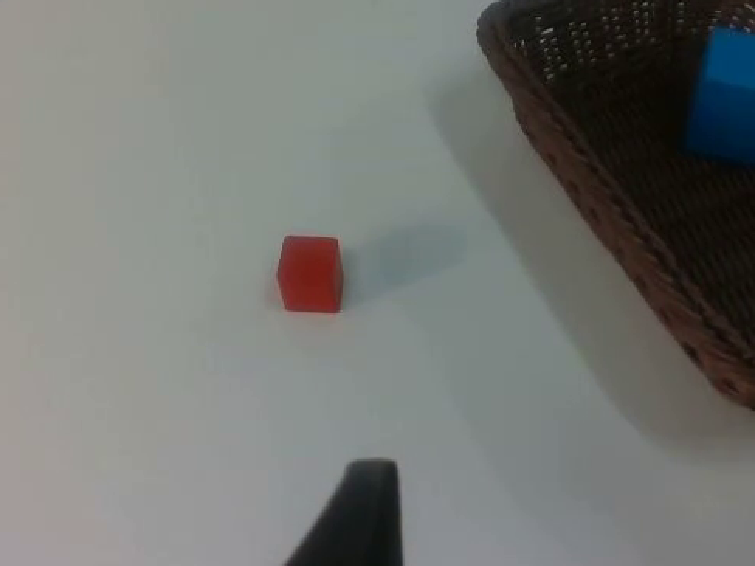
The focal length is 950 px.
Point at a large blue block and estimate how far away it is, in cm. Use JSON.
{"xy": [744, 95], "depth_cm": 50.5}
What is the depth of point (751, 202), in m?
0.52
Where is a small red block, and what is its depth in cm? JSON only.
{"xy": [310, 273], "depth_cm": 47.8}
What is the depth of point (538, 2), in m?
0.55
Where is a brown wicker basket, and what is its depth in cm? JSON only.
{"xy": [605, 207], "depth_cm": 45.4}
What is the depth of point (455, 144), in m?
0.58
